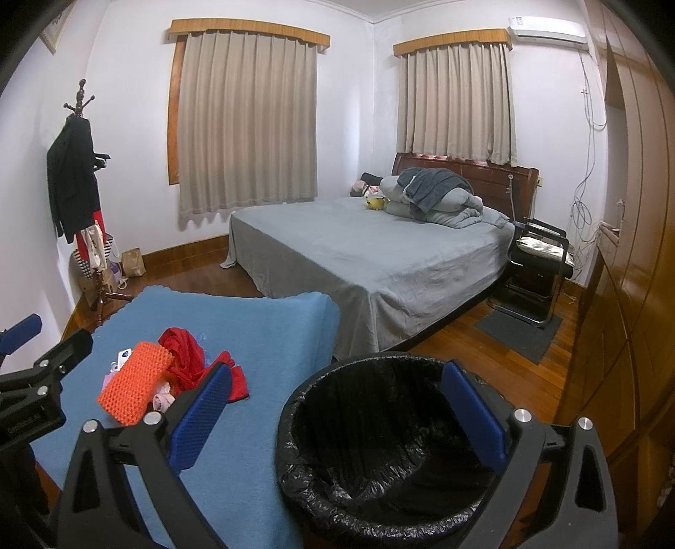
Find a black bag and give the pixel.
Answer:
(379, 444)

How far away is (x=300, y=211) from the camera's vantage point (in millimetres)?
1939

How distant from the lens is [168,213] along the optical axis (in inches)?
82.40

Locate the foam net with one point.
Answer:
[133,391]

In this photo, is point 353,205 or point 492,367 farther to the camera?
point 353,205

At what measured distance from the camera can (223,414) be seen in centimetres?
33.4

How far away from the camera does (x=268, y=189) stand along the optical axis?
259.9 centimetres

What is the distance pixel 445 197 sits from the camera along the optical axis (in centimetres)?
160.3

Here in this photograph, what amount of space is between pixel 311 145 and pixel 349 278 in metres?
2.38

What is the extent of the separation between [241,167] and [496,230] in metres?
2.43

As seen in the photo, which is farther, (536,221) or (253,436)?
(536,221)

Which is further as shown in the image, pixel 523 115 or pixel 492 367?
pixel 523 115

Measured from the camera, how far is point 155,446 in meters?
0.05

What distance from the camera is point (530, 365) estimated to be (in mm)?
1050

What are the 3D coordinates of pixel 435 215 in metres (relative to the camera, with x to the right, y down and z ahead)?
(0.684, -0.506, 1.685)

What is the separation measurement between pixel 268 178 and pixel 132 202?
1.48m

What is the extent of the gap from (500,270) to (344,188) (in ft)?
7.58

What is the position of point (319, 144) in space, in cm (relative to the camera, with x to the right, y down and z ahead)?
(-22.0, -172.3, 279.6)

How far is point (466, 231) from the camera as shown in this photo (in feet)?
5.15
